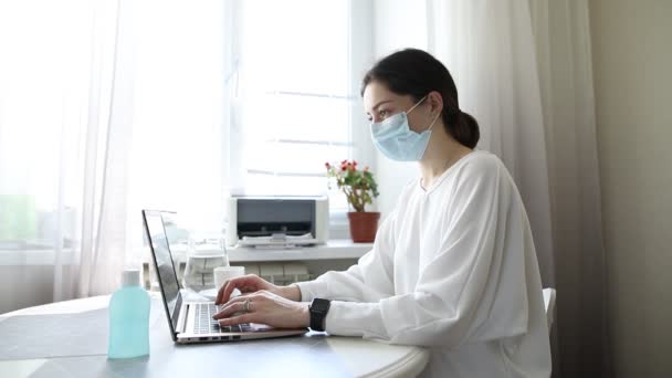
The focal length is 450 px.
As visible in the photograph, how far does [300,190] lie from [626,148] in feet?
4.73

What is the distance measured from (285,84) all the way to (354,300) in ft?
4.50

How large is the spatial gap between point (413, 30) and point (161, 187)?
4.40 ft

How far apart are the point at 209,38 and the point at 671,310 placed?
2196 millimetres

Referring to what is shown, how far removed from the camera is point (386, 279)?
1251 mm

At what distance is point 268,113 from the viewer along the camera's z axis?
220 centimetres

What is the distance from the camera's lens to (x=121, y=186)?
5.33 ft

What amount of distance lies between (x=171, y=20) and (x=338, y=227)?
126cm

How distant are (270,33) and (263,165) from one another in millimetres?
667

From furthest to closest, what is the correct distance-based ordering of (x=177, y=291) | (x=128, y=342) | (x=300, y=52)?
1. (x=300, y=52)
2. (x=177, y=291)
3. (x=128, y=342)

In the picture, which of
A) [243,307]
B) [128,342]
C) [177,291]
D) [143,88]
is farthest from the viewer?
[143,88]

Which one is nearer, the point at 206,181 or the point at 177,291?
the point at 177,291

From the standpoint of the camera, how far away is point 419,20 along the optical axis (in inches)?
80.3

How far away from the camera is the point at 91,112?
5.23 feet

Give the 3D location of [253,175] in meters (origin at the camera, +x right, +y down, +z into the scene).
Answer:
(-0.40, -0.07, 2.16)

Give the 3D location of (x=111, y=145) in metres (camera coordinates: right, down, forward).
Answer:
(-0.81, -0.16, 1.62)

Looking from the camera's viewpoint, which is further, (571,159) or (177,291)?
(571,159)

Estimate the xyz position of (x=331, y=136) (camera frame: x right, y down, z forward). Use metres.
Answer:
(-0.03, -0.27, 2.32)

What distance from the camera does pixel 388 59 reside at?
3.92ft

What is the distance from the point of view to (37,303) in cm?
159

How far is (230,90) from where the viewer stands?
7.00ft

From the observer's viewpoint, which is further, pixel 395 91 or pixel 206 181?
pixel 206 181

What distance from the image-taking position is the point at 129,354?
741mm
